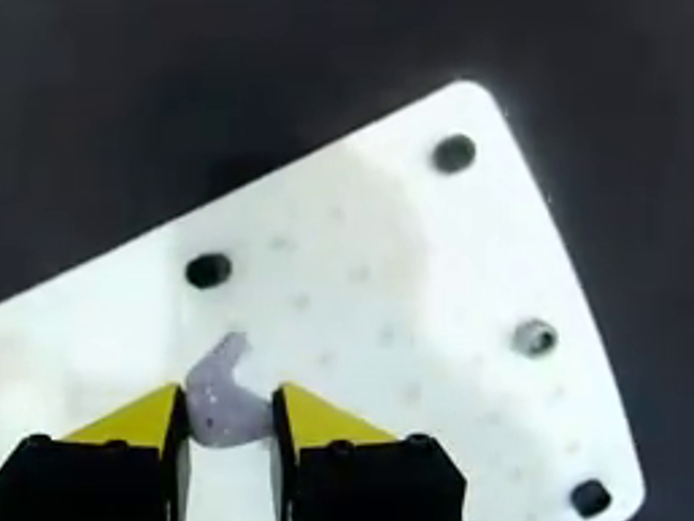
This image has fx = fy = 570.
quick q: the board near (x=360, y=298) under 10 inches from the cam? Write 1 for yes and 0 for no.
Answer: 1
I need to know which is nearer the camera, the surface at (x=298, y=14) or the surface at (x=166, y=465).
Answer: surface at (x=166, y=465)
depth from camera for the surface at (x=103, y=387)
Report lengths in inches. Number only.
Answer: 6.9
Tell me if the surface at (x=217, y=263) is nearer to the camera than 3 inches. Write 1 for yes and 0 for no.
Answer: 0
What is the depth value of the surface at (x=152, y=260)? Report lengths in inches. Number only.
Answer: 6.8
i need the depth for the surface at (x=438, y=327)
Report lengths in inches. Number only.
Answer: 6.5
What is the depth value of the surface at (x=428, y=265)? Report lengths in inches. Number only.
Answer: 6.5
